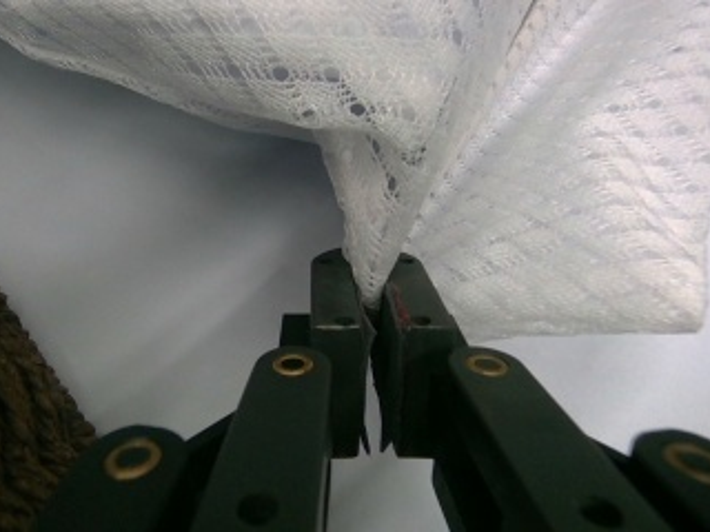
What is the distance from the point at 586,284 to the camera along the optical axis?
0.334 ft

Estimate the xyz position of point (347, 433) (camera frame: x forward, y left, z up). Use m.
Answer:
(0.075, 0.001, -0.026)

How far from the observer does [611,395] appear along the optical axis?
0.122 metres

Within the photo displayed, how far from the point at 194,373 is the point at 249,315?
0.019m

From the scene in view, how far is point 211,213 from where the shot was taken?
12.1 cm

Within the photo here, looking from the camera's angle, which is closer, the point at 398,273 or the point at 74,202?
the point at 398,273

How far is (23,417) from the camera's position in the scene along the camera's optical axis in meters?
0.083

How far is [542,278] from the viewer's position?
10.2 cm

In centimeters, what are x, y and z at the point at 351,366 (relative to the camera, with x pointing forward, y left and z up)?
(7.3, 0.1, -1.5)

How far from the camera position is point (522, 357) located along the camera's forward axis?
119 mm

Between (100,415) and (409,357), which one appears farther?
(100,415)

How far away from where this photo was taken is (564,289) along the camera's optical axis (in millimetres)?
102

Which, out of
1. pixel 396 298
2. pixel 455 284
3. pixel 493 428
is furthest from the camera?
pixel 455 284

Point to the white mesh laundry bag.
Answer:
(531, 167)

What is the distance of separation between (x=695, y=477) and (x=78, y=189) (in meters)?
0.132

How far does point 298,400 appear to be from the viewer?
6.0cm

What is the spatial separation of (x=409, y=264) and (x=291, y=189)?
1.82 inches

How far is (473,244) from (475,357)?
3.8 centimetres
